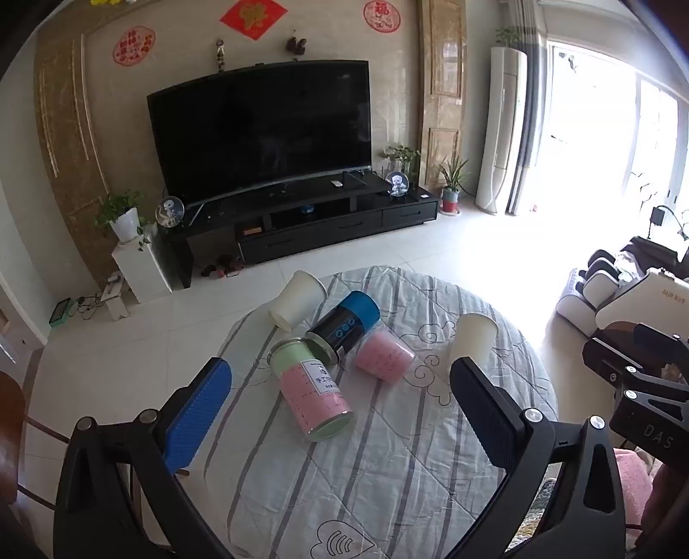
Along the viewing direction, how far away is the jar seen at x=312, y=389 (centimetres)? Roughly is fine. Close to 30 cm.
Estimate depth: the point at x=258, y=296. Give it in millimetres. The point at x=258, y=296 sits about 1548 mm away.
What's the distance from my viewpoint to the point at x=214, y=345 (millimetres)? 1280 mm or so.
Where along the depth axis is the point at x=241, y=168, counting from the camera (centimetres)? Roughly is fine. I'd estimate 152 cm.
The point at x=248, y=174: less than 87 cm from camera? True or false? False
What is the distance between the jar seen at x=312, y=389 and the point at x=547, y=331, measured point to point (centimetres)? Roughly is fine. Somewhere around 159 cm.
